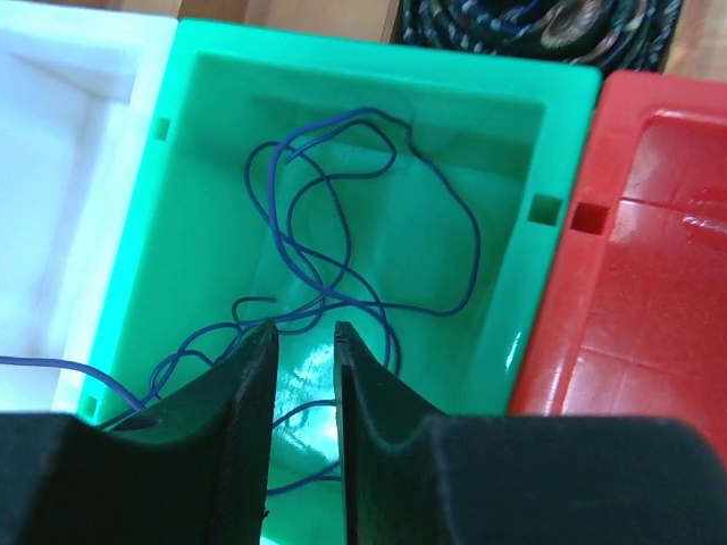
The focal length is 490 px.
Which would the camera see as farther away: the white bin at (21, 170) or the red bin at (691, 228)?
Answer: the white bin
From where this photo was taken, how far away is the point at (698, 367)? Roughly is fine.
Answer: 18 cm
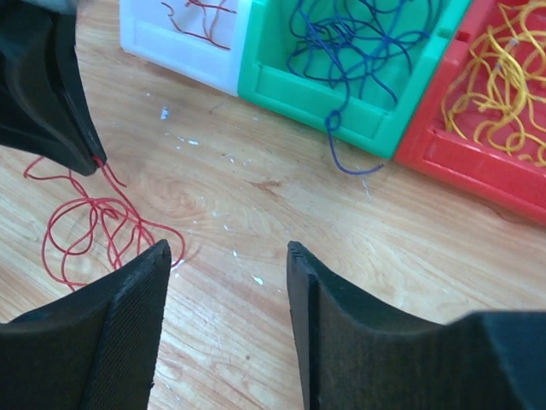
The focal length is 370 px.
Which would the camera see as farther away: the red bin at (483, 162) or the white bin at (177, 51)?
Answer: the white bin
From where this photo was taken, how far away is the green bin at (312, 89)? Roughly is fine.
Answer: 25 cm
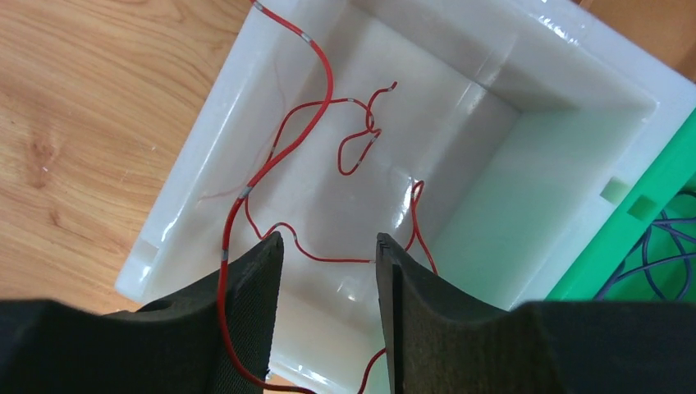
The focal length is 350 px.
Which would the camera see as farther away: the white bin at (493, 82) or the point at (588, 135)?
Answer: the white bin at (493, 82)
From where this photo was taken, how far away is the point at (327, 318)? Roughly is fine.
Answer: 20 cm
